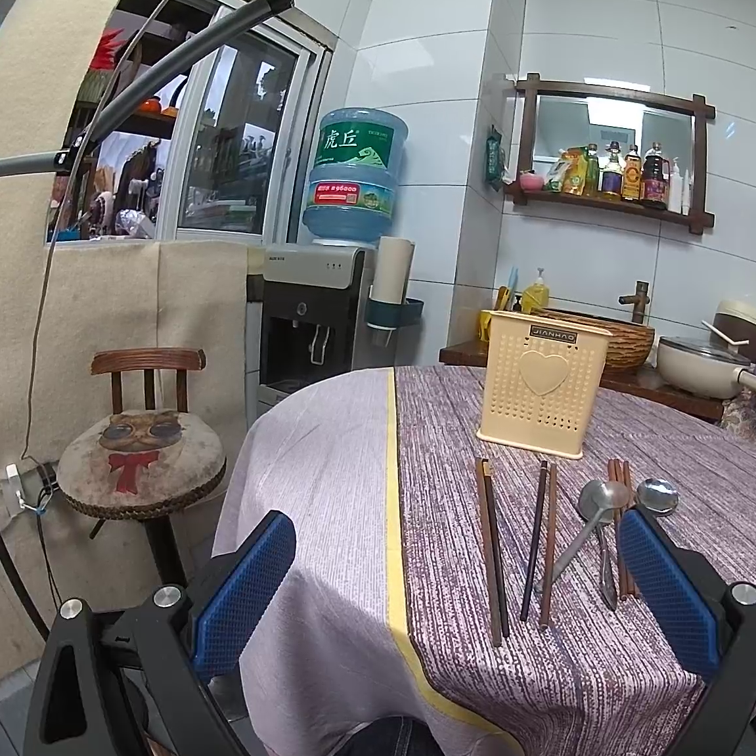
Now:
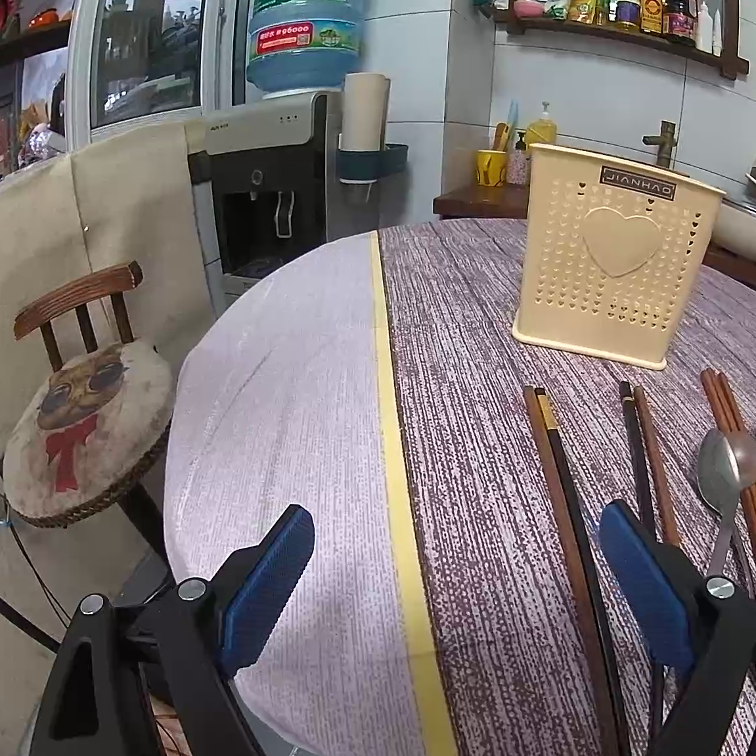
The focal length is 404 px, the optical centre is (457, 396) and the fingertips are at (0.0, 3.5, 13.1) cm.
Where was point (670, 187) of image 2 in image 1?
[574, 335]
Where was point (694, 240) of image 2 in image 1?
[590, 369]
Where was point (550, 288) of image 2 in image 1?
[500, 404]
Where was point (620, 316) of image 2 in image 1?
[545, 422]
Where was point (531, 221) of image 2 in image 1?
[488, 362]
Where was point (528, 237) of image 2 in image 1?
[486, 371]
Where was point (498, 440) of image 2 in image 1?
[454, 480]
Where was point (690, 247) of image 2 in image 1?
[588, 373]
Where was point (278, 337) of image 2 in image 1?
[322, 418]
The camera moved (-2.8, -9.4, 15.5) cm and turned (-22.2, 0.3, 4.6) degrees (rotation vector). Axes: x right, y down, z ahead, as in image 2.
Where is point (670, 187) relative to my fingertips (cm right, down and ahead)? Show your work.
In image 1: (574, 335)
Lens distortion: too large to triangulate
Depth ~ 21.4 cm
Right of the camera ~ 14.2 cm
Down from the camera ~ -13.8 cm
From the fingertips = (right, down, depth) - fingertips = (14.2, -13.8, 21.4) - (0.0, 3.5, 13.1) = (14.2, -17.3, 8.3) cm
Between the fingers? no
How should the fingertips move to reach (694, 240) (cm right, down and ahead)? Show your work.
In image 1: (590, 369)
Lens distortion: too large to triangulate
Depth ~ 23.1 cm
Right of the camera ~ 16.6 cm
Down from the camera ~ -10.8 cm
From the fingertips = (right, down, depth) - fingertips = (16.6, -10.8, 23.1) - (0.0, 3.5, 13.1) = (16.6, -14.3, 10.0) cm
Between the fingers? no
